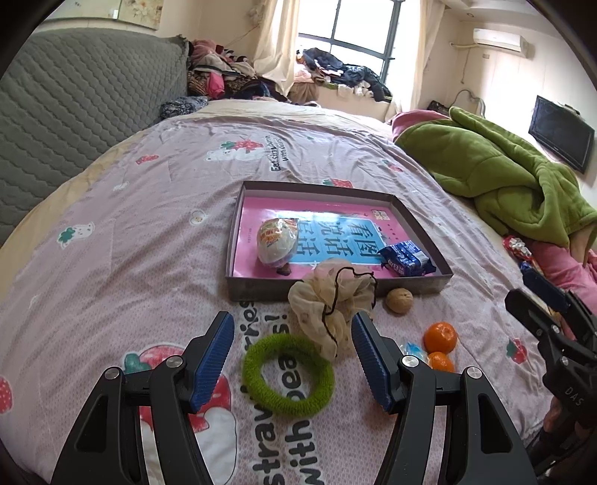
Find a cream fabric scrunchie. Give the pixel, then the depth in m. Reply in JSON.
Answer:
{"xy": [324, 298], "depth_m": 0.189}

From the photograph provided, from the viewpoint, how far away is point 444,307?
0.869 feet

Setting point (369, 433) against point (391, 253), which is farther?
point (391, 253)

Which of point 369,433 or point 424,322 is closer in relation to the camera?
point 369,433

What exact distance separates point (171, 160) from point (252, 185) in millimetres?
260

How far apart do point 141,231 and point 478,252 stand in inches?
24.12

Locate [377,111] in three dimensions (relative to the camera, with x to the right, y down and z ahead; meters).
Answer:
(1.060, -1.868, 2.414)

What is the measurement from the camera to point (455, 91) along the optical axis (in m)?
1.962

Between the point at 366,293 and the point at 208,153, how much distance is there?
0.500 meters

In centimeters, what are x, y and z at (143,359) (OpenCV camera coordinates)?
(-13.9, 9.5, 16.2)

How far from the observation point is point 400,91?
2.205 metres

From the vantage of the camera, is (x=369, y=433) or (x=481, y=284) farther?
(x=481, y=284)

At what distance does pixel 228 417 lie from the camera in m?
0.149

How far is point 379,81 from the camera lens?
2237 mm

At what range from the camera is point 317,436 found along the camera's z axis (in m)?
0.148

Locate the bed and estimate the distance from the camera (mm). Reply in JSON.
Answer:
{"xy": [130, 231], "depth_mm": 281}

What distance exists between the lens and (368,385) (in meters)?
0.181

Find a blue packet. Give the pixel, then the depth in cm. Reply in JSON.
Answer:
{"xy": [406, 257], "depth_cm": 28.8}

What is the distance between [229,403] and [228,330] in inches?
3.89

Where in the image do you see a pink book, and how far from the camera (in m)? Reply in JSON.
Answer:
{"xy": [257, 212], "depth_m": 0.360}

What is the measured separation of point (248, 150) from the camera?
1.803ft

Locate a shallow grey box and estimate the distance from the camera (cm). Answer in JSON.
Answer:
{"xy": [261, 288], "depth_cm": 23.3}

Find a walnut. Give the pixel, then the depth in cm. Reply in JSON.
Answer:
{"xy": [399, 301], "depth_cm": 24.1}
